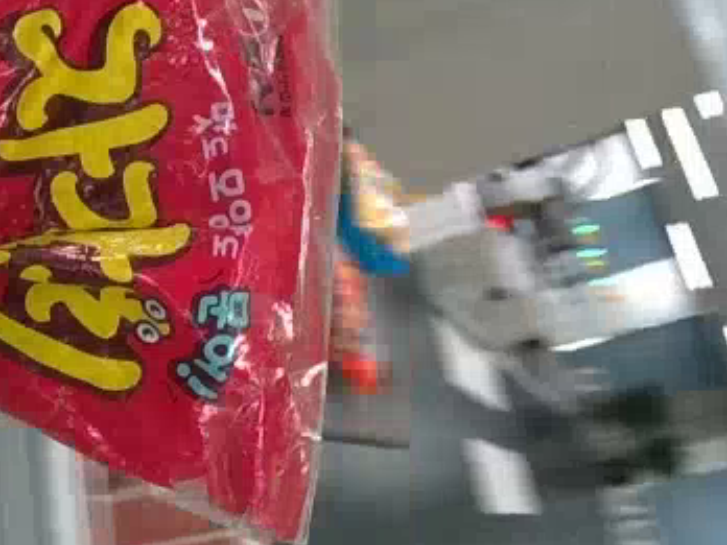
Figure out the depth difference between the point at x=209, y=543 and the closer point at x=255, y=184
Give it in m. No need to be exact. 0.2
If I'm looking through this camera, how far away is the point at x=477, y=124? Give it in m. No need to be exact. 2.1
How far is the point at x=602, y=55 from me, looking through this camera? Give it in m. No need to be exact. 2.0
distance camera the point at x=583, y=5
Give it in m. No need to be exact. 1.8
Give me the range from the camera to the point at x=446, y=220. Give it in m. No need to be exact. 2.7
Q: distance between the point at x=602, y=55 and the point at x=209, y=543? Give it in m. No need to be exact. 1.8
